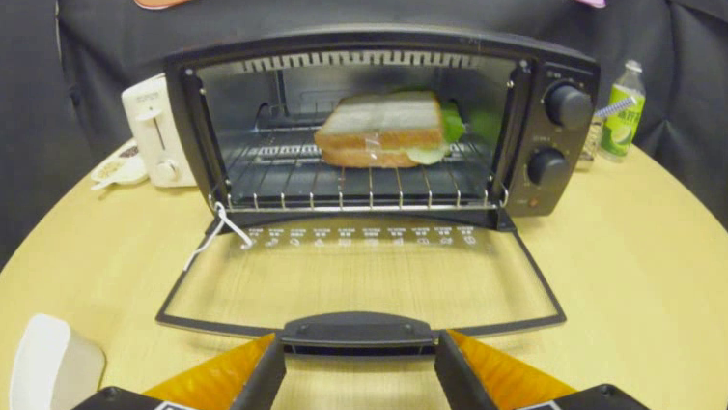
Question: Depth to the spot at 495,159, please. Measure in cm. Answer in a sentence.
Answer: The distance between the lens and the spot at 495,159 is 23.3 centimeters.

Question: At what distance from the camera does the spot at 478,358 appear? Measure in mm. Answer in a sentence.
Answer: The spot at 478,358 has a depth from the camera of 108 millimeters.

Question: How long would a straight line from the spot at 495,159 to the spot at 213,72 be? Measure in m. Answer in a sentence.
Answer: The distance from the spot at 495,159 to the spot at 213,72 is 0.229 meters.

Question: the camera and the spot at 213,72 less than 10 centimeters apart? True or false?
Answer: false

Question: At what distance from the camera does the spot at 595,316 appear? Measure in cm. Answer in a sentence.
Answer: The distance between the lens and the spot at 595,316 is 17.9 centimeters.

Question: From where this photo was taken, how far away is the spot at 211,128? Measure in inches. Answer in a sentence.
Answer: The camera is separated from the spot at 211,128 by 8.7 inches.

